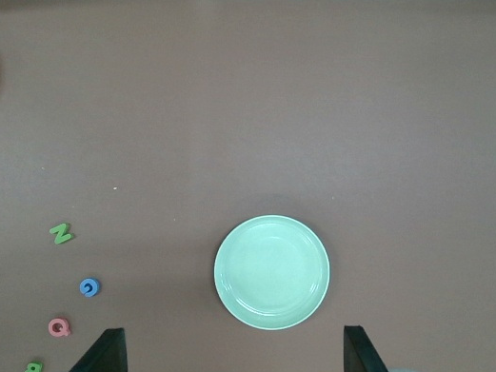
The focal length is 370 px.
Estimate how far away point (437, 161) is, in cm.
65.0
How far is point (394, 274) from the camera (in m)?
0.652
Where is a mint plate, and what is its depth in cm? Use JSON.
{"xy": [272, 272], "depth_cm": 64.9}
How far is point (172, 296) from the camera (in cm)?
65.3
